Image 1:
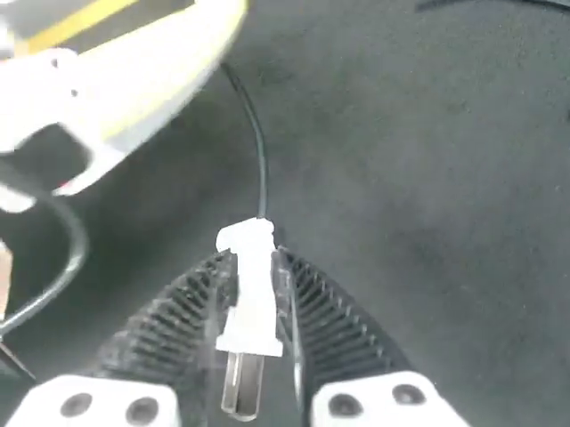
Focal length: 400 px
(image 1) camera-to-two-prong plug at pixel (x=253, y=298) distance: 0.124 metres
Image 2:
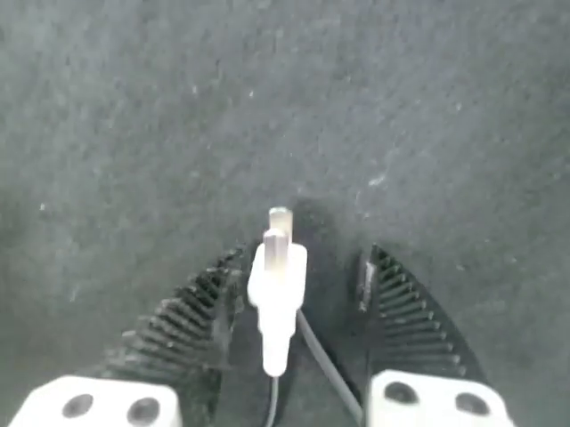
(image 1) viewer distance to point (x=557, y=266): 0.268 metres
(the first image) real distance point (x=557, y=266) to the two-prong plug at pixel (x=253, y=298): 0.240 metres
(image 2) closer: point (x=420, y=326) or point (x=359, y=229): point (x=420, y=326)
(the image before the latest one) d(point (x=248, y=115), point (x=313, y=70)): 0.046 metres
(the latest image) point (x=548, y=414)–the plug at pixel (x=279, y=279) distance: 0.116 metres
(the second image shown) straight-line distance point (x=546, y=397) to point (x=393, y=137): 0.110 metres
